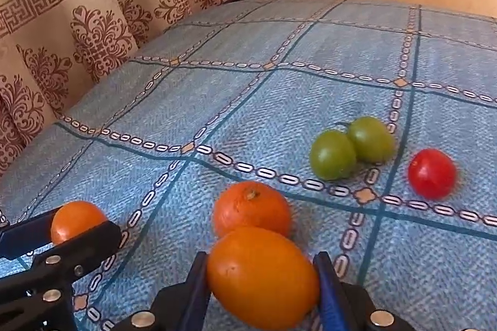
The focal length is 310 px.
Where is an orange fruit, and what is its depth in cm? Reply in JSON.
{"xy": [261, 277], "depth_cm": 10.0}
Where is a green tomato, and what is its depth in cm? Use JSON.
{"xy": [331, 152], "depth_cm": 16.9}
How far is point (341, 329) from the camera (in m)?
0.077
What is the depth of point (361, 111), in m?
0.225
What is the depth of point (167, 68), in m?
0.336
